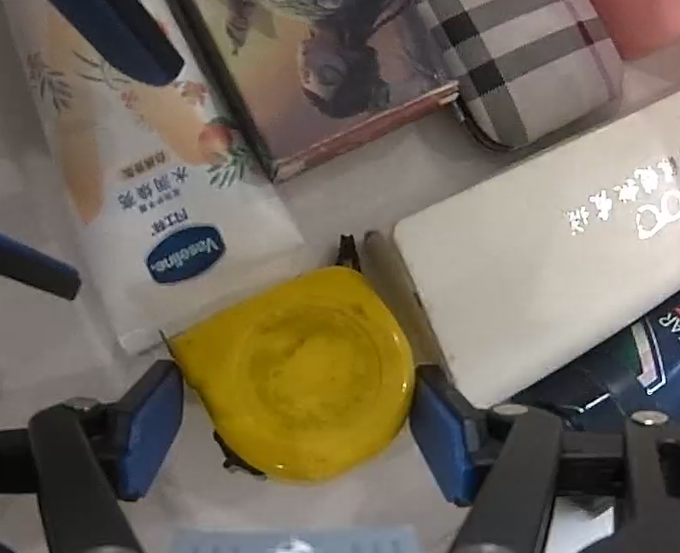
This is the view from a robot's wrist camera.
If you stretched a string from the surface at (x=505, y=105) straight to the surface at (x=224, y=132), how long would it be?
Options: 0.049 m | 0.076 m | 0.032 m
0.076 m
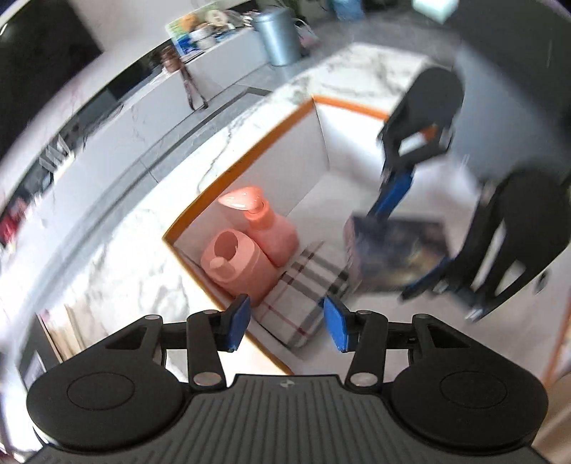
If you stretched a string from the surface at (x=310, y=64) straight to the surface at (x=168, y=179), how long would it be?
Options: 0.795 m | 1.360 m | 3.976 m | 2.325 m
1.360 m
